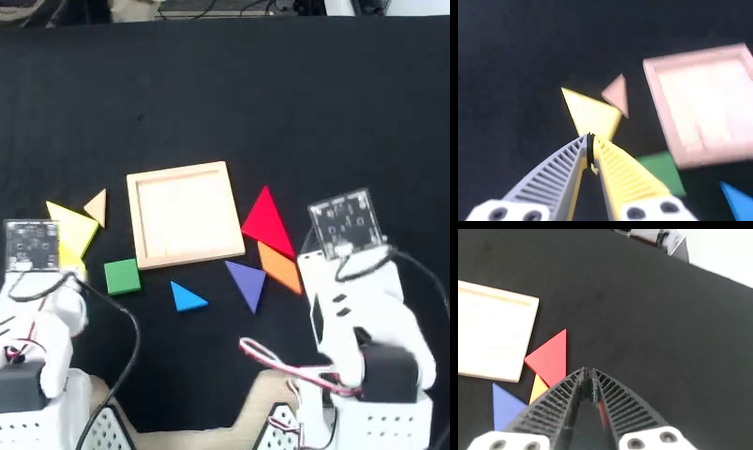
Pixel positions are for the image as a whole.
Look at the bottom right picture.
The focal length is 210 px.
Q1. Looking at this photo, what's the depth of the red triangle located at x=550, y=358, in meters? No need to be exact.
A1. Approx. 0.25 m

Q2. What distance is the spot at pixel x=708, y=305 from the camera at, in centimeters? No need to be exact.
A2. Approx. 38 cm

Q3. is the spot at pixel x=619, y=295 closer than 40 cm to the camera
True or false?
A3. True

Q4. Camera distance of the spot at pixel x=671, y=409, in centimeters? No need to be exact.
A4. Approx. 27 cm

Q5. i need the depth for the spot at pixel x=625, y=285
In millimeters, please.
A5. Approx. 340 mm

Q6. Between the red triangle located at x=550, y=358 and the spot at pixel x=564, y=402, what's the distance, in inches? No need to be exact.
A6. Approx. 6 in

